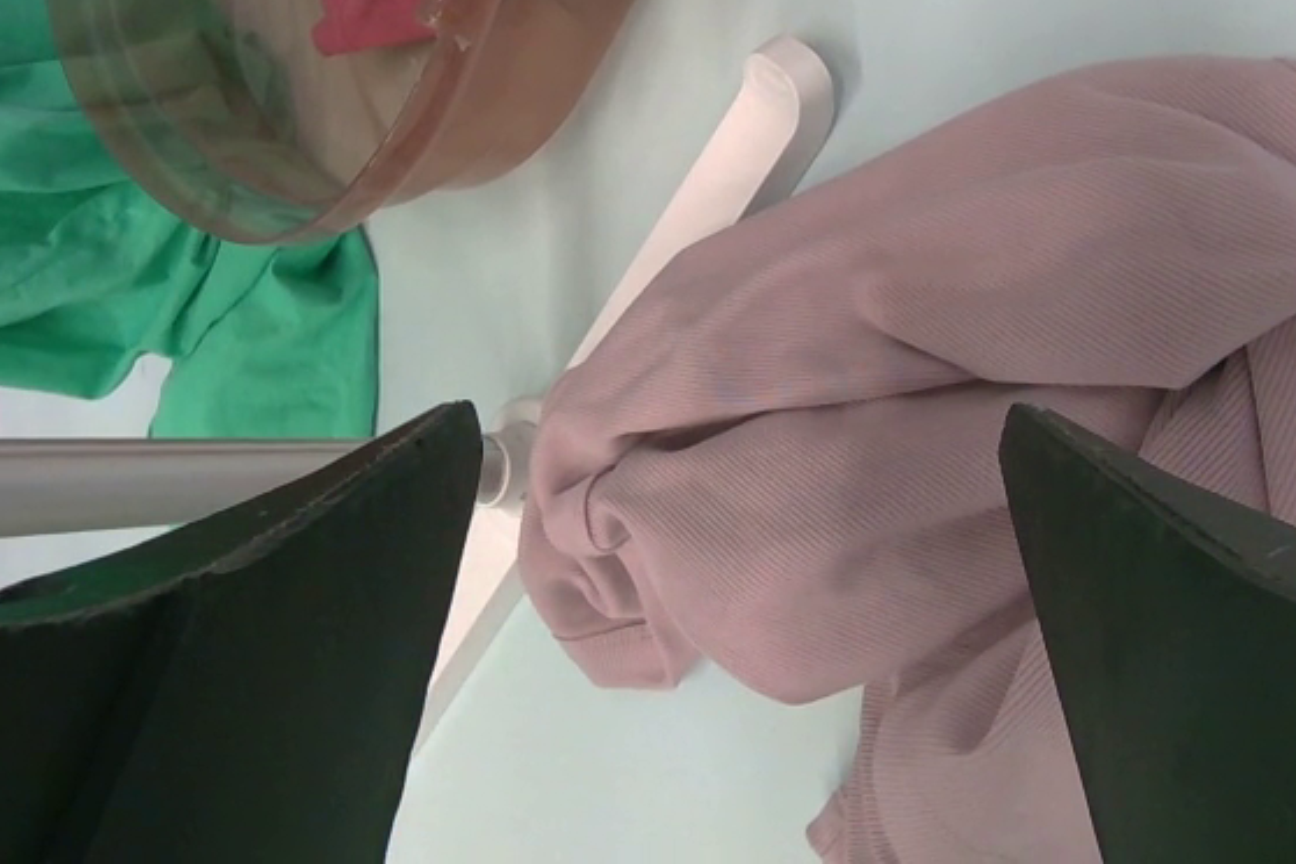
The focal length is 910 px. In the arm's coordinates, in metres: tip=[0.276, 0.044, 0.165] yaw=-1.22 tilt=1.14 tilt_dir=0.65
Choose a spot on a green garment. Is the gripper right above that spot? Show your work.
Green garment: pixel (103, 282)
Spot straight below the gripper: (949, 428)
Offset right in the picture ≈ -0.383 m
Offset up in the picture ≈ 0.075 m
Picture right, in the arm's axes = (cos(yaw), sin(yaw)) = (cos(-1.22), sin(-1.22)) = (0.344, -0.939)
Picture up, in the arm's axes = (-sin(yaw), cos(yaw)) = (0.939, 0.344)
Move = offset right * picture right + offset up * picture up = -0.383 * (0.344, -0.939) + 0.075 * (0.939, 0.344) = (-0.061, 0.385) m
Goal = tip + move = (0.276, 0.044) + (-0.061, 0.385) = (0.215, 0.429) m
Length of the move = sqrt((-0.061)^2 + 0.385^2) = 0.390 m
Lined up (within 0.02 m)? 0.390 >= 0.02, so no
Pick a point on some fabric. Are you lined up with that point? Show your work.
Fabric: pixel (1204, 258)
Spot straight below the gripper: (949, 428)
Offset right in the picture ≈ 0.061 m
Offset up in the picture ≈ 0.035 m
Picture right, in the arm's axes = (cos(yaw), sin(yaw)) = (cos(-1.22), sin(-1.22)) = (0.344, -0.939)
Picture up, in the arm's axes = (-sin(yaw), cos(yaw)) = (0.939, 0.344)
Move = offset right * picture right + offset up * picture up = 0.061 * (0.344, -0.939) + 0.035 * (0.939, 0.344) = (0.054, -0.045) m
Goal = tip + move = (0.276, 0.044) + (0.054, -0.045) = (0.330, -0.001) m
Length of the move = sqrt(0.054^2 + (-0.045)^2) = 0.070 m
Lined up (within 0.02 m)? 0.070 >= 0.02, so no
